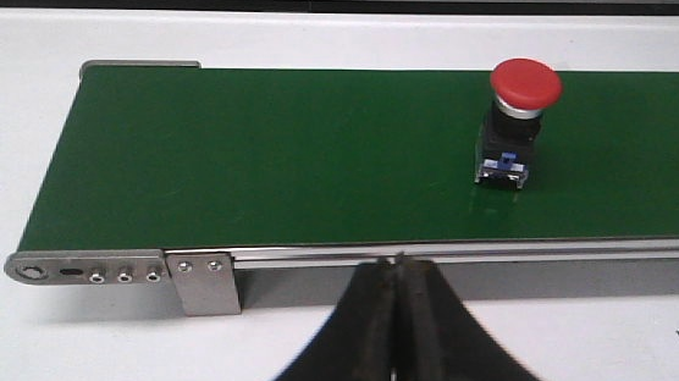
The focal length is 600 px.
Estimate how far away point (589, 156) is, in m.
0.39
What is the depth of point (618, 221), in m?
0.35
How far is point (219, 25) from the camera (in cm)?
55.8
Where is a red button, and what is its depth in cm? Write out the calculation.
Position in the image: (525, 83)
Edges: (491, 84), (561, 84)
Span in the image = 561 - 491 = 70 px
True span ≈ 3.7 cm
Depth = focal length × true span / span in the image = 600 × 3.7 / 70 = 31.7 cm
